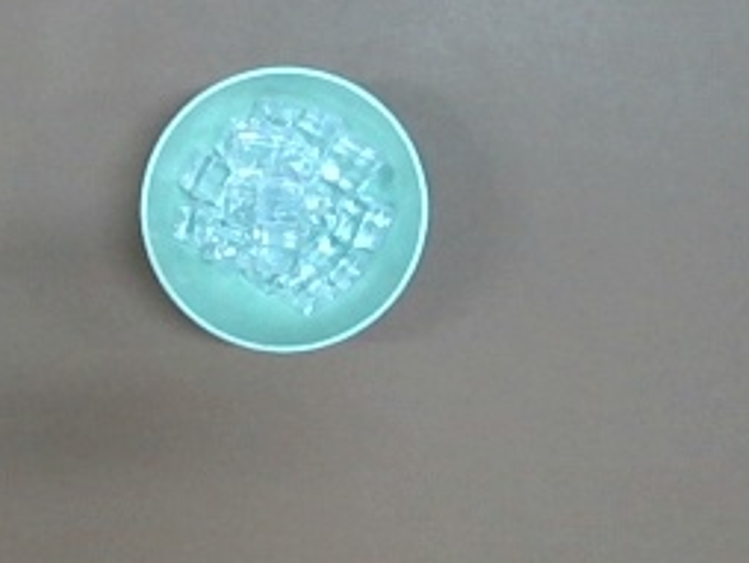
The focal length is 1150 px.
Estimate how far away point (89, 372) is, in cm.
59.9
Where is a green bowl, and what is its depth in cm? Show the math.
Pixel: (210, 293)
Edges: (143, 210), (426, 210)
Size in pixels = 426 − 143 = 283 px
Real size ≈ 13.6 cm
Distance from the camera = focal length × real size / size in pixels = 1150 × 13.6 / 283 = 55.3 cm
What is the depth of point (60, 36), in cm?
57.7
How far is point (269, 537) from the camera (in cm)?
61.0
